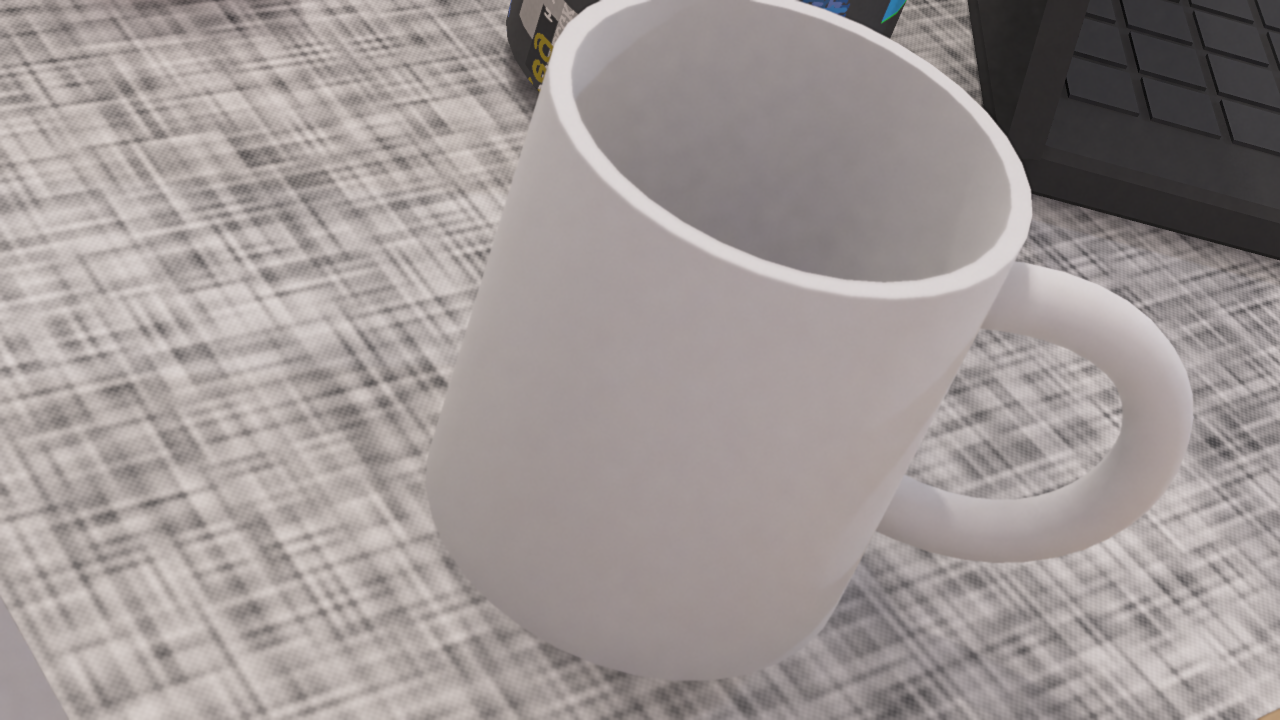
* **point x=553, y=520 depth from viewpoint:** 30 cm.
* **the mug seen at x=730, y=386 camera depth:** 27 cm.
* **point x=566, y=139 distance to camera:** 27 cm.
